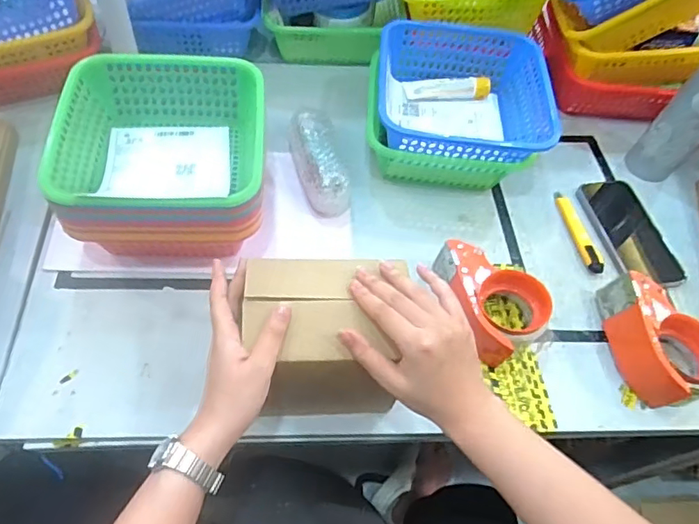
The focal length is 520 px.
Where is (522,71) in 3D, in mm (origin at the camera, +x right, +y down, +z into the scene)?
(241, -267, 746)

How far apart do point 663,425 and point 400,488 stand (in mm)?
664

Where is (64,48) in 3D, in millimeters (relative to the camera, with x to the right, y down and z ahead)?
(-394, -295, 687)

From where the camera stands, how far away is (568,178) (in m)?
0.779

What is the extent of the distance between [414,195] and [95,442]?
502mm

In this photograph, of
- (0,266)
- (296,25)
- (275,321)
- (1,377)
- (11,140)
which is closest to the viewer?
(275,321)

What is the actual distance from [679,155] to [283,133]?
21.95 inches

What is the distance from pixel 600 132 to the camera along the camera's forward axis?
0.861 meters

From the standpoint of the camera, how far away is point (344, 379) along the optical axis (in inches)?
21.50

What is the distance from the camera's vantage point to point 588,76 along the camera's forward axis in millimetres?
811

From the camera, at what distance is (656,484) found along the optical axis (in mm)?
1357

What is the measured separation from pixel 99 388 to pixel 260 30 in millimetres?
637

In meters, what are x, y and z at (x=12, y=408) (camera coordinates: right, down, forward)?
(-0.347, 0.152, 0.508)

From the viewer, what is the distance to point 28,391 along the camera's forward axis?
1.704ft

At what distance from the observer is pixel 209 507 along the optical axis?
0.578 meters

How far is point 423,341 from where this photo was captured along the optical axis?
39.6 centimetres

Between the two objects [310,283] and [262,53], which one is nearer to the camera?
[310,283]

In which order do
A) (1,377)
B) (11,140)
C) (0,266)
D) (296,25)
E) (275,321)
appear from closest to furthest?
1. (275,321)
2. (1,377)
3. (0,266)
4. (11,140)
5. (296,25)

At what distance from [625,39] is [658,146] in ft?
0.522

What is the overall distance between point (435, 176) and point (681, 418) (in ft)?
1.313

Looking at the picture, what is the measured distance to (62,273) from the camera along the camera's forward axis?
1.956 ft

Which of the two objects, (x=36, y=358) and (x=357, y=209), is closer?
(x=36, y=358)

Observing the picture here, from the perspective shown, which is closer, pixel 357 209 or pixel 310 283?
pixel 310 283
